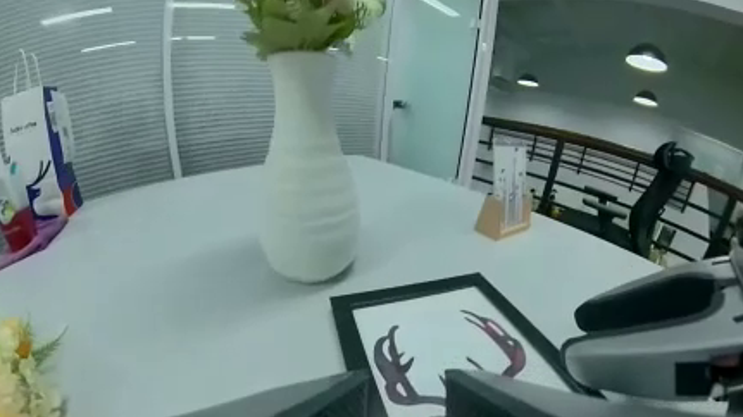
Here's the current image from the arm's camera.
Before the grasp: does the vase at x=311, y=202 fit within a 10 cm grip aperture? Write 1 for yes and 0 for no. 1
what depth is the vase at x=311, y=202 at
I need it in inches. Around 8.0 in.
